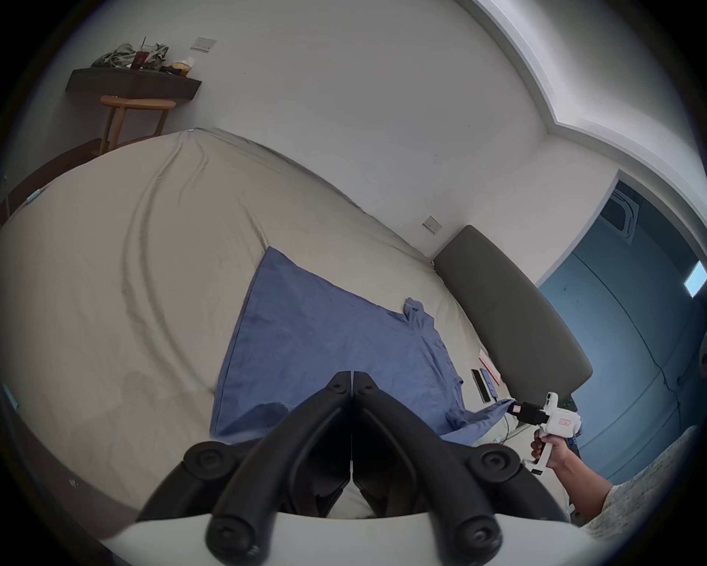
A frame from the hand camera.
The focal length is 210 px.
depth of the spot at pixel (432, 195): 143.1 cm
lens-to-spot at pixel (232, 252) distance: 37.6 cm
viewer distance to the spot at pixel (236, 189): 54.4 cm
